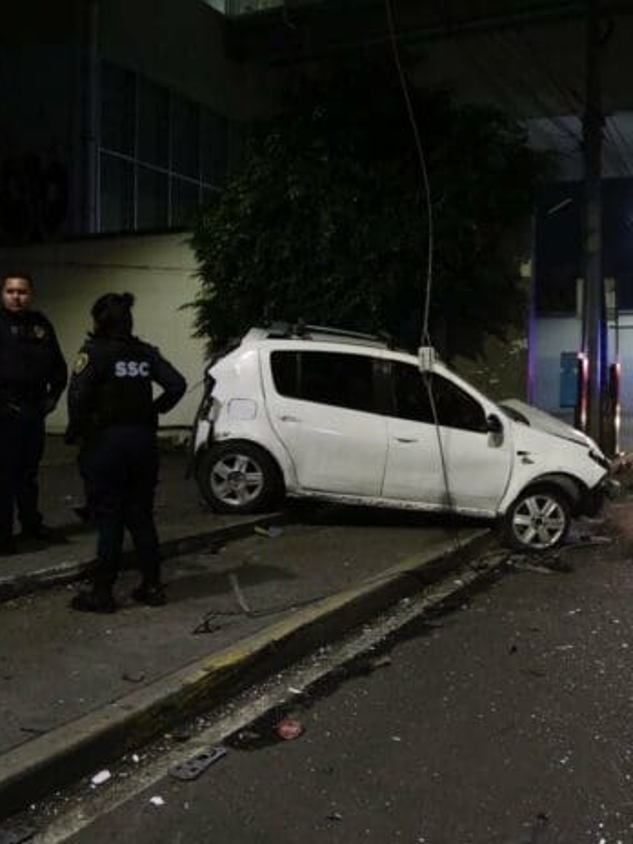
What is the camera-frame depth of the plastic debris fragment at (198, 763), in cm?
353.8
